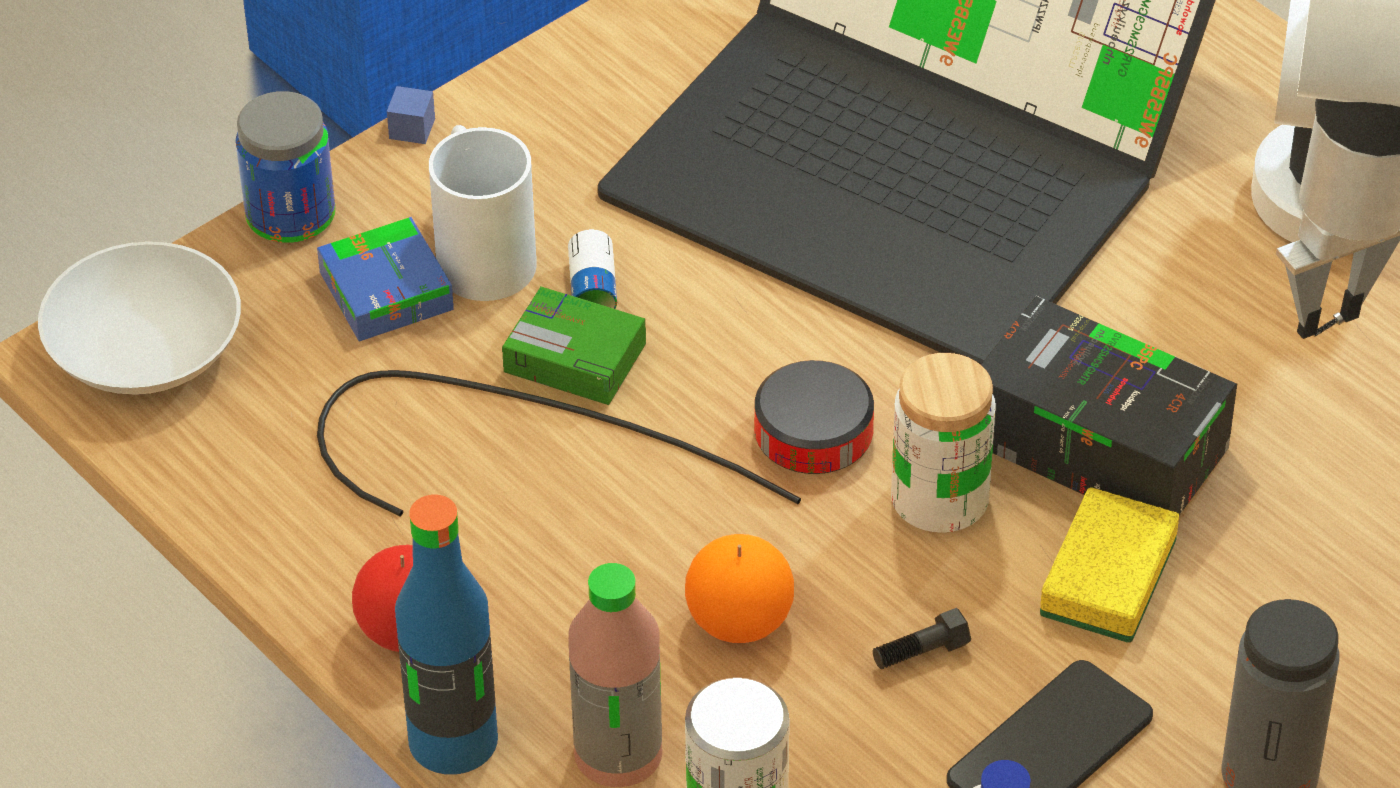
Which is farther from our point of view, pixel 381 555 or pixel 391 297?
pixel 391 297

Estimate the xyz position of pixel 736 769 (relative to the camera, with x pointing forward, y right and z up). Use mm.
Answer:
(2504, 23, -236)

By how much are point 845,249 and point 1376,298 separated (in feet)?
1.287

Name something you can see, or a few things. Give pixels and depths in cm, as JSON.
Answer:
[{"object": "can", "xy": [814, 417], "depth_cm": 280.4}, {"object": "battery", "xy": [592, 268], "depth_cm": 290.9}]

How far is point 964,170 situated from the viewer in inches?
118.24

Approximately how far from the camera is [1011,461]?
282.0cm

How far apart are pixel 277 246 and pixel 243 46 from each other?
125.8 centimetres

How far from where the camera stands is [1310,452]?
9.269 feet

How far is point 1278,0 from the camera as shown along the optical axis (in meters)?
4.229

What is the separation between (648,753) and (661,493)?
0.822ft

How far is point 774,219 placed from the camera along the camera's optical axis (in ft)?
9.748

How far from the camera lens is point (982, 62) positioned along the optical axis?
304.6 centimetres

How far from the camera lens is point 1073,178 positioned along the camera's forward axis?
9.831ft

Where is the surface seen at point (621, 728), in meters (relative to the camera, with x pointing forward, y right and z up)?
(2.584, -0.051, -0.217)

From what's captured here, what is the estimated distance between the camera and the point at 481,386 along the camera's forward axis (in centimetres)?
286.9

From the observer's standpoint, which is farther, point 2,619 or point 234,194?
point 234,194

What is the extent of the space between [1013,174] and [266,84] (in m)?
1.353

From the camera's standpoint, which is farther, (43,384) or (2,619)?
(2,619)
